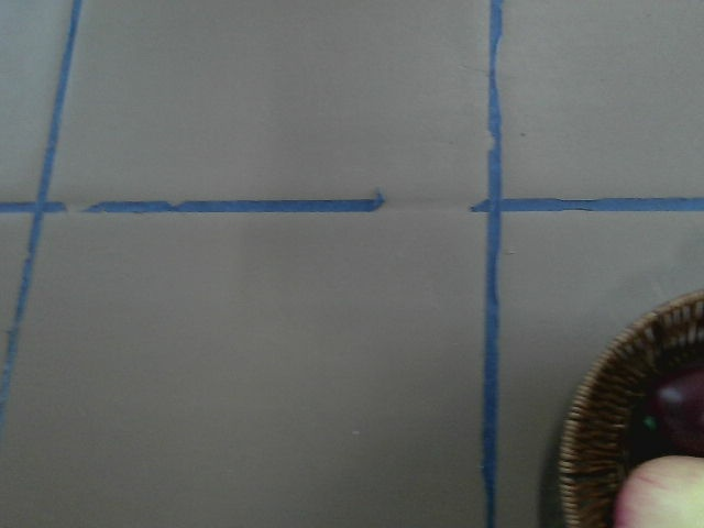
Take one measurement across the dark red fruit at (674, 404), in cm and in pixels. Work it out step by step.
Actual span ≈ 4.4 cm
Opposite edges: (674, 372), (674, 447)
Span in the image = 447 - 372 = 75 px
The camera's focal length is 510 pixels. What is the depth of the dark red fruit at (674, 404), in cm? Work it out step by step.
Distance from the camera = focal length * actual span / span in the image = 510 * 4.4 / 75 = 29.9 cm
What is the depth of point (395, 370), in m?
0.379
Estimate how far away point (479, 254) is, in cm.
38.6
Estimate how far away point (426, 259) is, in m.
0.392
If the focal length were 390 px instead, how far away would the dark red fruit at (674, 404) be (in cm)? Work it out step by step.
Distance from the camera = focal length * actual span / span in the image = 390 * 4.4 / 75 = 22.9 cm
